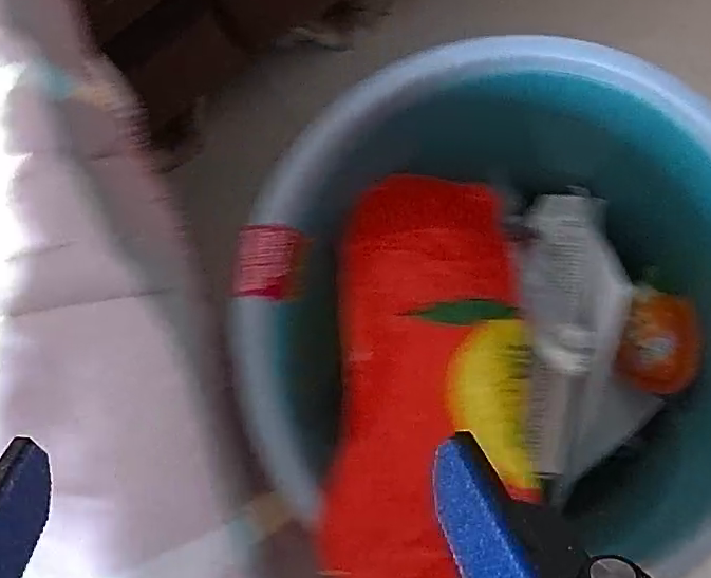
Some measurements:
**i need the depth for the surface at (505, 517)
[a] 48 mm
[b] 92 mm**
b

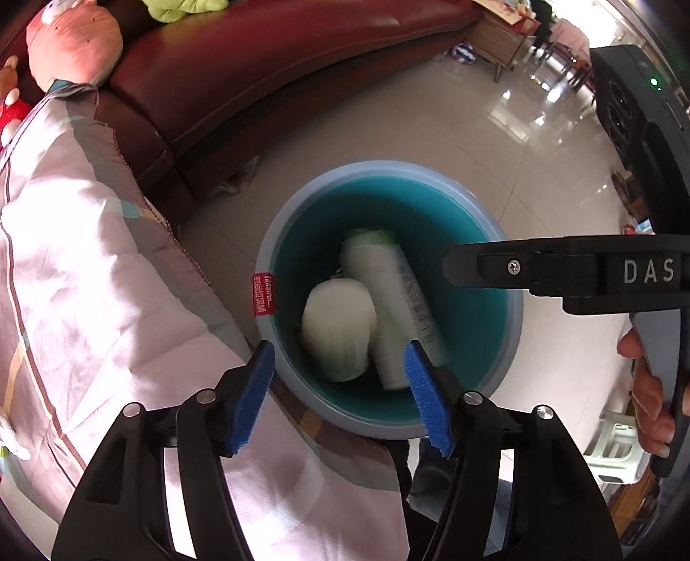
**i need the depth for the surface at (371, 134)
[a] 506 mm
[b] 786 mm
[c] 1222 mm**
b

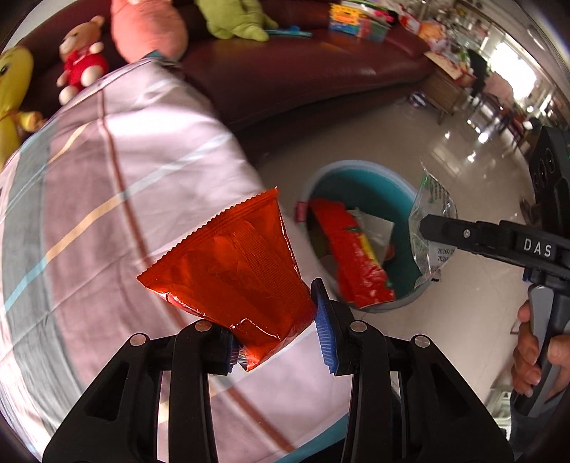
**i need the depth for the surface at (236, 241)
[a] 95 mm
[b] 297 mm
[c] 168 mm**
a

